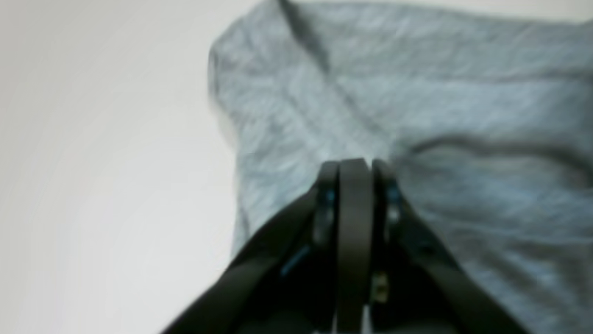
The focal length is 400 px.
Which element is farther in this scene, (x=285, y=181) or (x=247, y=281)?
(x=285, y=181)

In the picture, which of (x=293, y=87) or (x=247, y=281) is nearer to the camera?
(x=247, y=281)

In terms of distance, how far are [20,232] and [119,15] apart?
12.5 cm

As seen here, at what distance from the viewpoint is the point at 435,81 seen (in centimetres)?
21.0

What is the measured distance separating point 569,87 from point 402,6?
0.335 feet

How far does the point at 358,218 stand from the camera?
94 mm

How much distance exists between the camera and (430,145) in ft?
0.628

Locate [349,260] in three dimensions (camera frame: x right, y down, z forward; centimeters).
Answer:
(1.3, 2.2, 9.3)

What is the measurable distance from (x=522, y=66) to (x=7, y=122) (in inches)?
10.51

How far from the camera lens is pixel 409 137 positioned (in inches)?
7.58

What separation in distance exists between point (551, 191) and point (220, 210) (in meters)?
0.156

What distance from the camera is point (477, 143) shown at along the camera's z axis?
19.1 cm

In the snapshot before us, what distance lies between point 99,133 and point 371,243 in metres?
0.173

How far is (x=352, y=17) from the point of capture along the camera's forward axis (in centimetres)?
23.2

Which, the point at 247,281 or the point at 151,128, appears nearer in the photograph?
the point at 247,281

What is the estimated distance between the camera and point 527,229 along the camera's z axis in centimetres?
16.4

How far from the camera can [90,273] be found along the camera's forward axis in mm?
191

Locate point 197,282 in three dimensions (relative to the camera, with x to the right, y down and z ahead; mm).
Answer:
(-44, 52, 184)

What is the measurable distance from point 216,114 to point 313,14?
0.080m

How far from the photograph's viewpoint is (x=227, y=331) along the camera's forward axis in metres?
0.064

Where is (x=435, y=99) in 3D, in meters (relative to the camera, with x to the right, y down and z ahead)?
(0.072, -0.035, 0.205)
